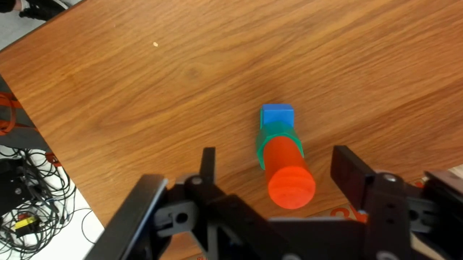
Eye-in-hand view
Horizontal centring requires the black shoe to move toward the right.
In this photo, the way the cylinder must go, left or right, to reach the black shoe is left.
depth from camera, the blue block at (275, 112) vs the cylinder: farther
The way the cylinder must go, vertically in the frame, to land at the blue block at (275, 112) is up.
